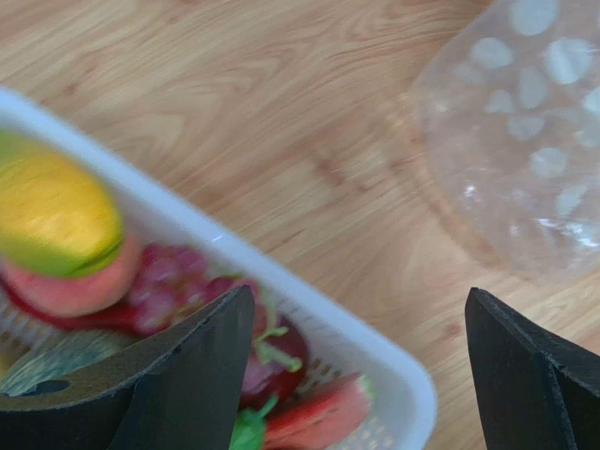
Operator: Give the depth of pixel (51, 323) relative to the camera. Report lengths in cm. Roughly is fine.
Robot: 37 centimetres
Operator: Need depth of pixel (156, 382) from the camera. Report lengths in cm. Roughly is fine.
Robot: 8 centimetres
Operator: Depth comparison between pixel (60, 388) and pixel (97, 56): which is farther?
Robot: pixel (97, 56)
Operator: I want the one farther from the camera, pixel (394, 398) or pixel (246, 20).
Robot: pixel (246, 20)
Operator: Tell me the distance between pixel (246, 20) and pixel (51, 323). Report lengths in cm. Roughly is fine.
Robot: 28 centimetres
Operator: In this picture, how far from the camera is pixel (549, 370) in cm? Roughly is fine.
Robot: 8 centimetres
